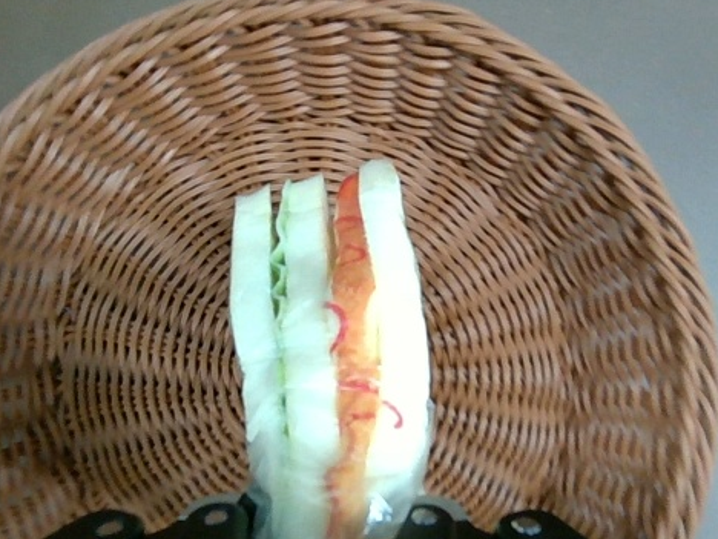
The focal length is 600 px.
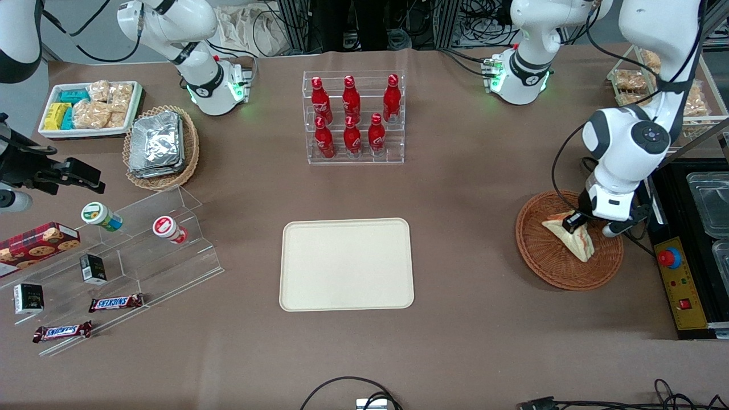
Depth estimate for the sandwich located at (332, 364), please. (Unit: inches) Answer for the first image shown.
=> 5.4 inches.
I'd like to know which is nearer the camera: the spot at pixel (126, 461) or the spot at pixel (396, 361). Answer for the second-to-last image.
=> The spot at pixel (396, 361).
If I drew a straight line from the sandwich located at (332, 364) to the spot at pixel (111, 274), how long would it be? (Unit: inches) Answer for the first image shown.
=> 5.8 inches.
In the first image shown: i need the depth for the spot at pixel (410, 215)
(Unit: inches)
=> 9.8 inches.
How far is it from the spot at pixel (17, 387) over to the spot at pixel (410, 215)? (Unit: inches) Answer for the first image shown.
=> 6.7 inches.
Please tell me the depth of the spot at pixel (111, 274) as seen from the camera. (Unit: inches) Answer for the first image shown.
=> 9.8 inches.
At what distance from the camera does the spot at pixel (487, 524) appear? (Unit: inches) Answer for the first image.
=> 9.8 inches.
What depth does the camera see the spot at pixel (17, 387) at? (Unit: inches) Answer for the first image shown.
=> 9.3 inches.
